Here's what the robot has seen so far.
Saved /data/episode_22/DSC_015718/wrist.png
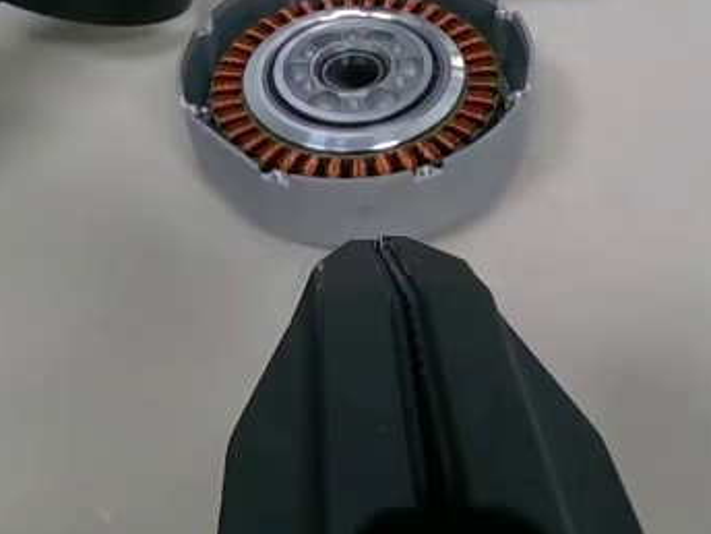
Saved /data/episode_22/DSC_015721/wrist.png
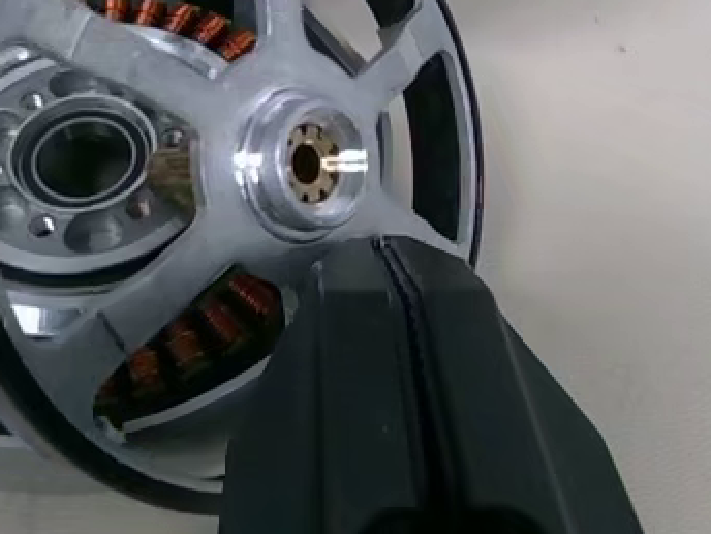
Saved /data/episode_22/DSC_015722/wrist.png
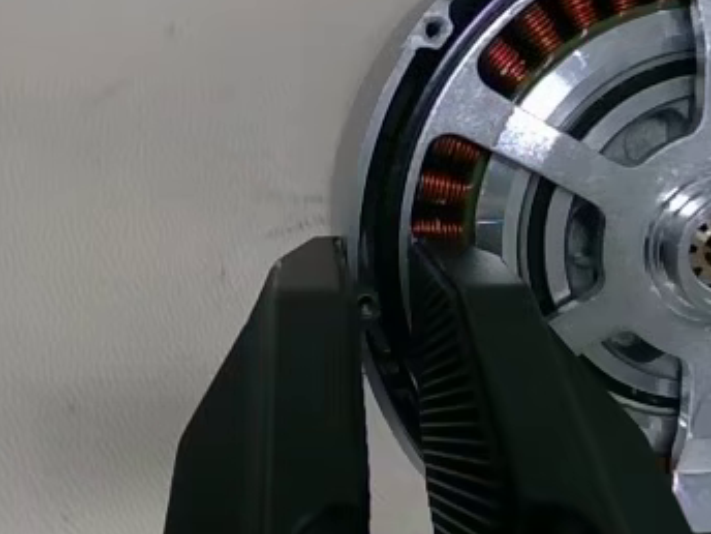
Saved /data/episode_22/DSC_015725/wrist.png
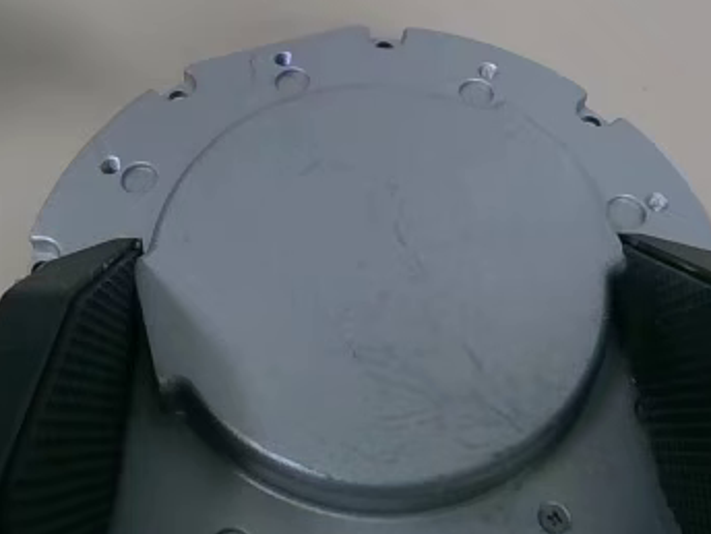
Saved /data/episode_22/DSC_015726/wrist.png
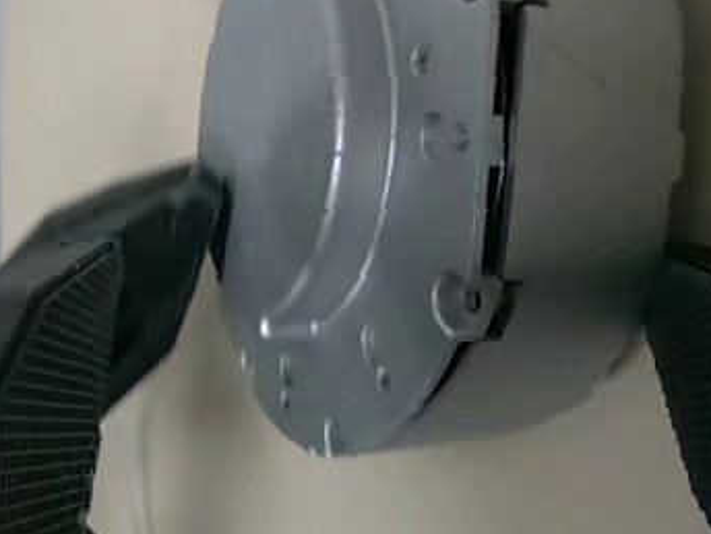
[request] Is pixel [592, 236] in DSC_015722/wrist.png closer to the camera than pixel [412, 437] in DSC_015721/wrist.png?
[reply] No
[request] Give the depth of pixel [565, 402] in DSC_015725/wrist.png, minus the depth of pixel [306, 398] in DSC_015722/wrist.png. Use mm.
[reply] 22
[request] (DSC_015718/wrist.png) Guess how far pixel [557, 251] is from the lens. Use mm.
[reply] 198
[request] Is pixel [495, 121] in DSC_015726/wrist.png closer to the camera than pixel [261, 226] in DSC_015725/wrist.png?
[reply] Yes
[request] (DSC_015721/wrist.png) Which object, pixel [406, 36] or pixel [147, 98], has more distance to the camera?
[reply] pixel [406, 36]
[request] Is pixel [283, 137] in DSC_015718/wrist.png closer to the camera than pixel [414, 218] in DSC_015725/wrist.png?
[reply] No
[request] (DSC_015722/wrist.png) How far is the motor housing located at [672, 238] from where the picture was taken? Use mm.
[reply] 97
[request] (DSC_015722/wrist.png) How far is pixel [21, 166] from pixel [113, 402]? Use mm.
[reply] 35
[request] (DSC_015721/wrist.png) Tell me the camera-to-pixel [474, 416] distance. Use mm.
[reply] 66
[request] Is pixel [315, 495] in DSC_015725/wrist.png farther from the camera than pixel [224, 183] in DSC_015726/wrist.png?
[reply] No
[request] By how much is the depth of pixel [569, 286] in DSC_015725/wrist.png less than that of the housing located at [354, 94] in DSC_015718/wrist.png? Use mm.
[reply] 113
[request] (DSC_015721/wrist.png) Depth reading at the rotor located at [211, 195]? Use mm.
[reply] 90
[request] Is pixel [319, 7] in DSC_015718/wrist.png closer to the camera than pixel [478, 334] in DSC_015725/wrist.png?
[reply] No
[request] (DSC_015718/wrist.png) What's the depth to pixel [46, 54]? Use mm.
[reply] 255
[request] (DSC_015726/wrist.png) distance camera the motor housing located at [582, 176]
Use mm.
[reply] 81
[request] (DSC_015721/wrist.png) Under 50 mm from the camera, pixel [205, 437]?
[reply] No
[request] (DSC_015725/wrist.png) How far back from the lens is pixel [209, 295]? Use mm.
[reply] 92
